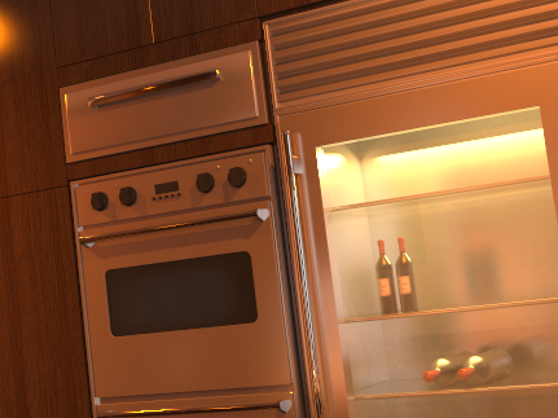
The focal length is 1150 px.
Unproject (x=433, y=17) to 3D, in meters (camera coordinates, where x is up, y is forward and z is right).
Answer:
(0.54, 3.23, 0.43)

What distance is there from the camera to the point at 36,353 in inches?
152

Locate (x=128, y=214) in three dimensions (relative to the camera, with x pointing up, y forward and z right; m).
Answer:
(-0.02, 3.67, -0.48)

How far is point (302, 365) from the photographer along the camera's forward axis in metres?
3.42

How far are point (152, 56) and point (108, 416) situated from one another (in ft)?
3.80

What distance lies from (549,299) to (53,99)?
1763 millimetres

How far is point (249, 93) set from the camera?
11.4 ft

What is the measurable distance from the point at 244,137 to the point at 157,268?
1.67 feet

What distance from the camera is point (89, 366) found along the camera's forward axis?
3.74m

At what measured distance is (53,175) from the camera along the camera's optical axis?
3828 mm

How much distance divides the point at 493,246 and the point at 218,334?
2.94 ft

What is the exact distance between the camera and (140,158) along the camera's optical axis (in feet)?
12.0

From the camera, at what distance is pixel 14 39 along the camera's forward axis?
3.92 m

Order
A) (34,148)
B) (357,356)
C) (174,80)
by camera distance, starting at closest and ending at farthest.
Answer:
1. (357,356)
2. (174,80)
3. (34,148)

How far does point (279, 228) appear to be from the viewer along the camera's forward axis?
3436 millimetres

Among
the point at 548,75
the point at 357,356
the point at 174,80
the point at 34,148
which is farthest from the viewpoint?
the point at 34,148

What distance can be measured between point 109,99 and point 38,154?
37 cm

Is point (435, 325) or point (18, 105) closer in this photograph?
point (435, 325)

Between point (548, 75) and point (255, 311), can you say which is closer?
point (548, 75)

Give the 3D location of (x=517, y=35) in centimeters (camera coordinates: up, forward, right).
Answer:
(47, 312, 64)

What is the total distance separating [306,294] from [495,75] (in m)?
0.81

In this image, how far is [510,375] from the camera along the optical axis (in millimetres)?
3120

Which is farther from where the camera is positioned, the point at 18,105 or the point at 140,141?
the point at 18,105
